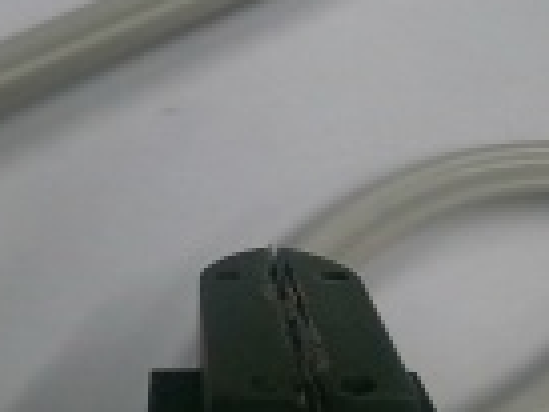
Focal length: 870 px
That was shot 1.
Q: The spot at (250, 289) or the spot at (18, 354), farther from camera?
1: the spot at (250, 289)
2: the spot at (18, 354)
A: 2: the spot at (18, 354)
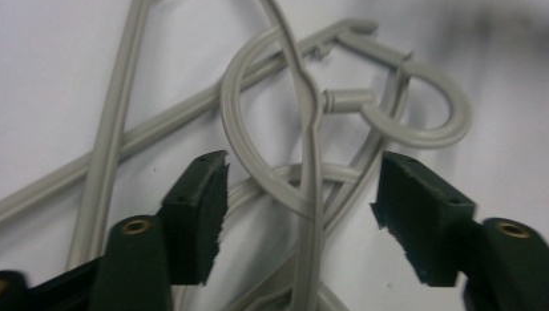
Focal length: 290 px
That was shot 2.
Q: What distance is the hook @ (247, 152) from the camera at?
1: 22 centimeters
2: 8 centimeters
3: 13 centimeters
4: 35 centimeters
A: 3: 13 centimeters
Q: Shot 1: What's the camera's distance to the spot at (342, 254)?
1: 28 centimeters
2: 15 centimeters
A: 2: 15 centimeters
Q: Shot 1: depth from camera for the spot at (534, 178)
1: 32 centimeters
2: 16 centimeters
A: 2: 16 centimeters
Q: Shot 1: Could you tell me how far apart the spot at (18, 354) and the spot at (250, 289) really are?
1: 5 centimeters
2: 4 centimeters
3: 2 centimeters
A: 1: 5 centimeters
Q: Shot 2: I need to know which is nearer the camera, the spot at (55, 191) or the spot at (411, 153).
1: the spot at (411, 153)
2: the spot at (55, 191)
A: 2: the spot at (55, 191)
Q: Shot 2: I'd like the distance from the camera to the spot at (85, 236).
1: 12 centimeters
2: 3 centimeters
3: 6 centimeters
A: 1: 12 centimeters
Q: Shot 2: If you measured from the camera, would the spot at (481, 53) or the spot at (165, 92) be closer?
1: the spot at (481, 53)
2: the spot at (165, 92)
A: 2: the spot at (165, 92)
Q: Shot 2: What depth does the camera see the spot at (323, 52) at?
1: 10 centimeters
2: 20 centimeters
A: 2: 20 centimeters
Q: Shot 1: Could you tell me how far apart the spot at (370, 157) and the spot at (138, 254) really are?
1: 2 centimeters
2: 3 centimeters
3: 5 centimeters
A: 3: 5 centimeters
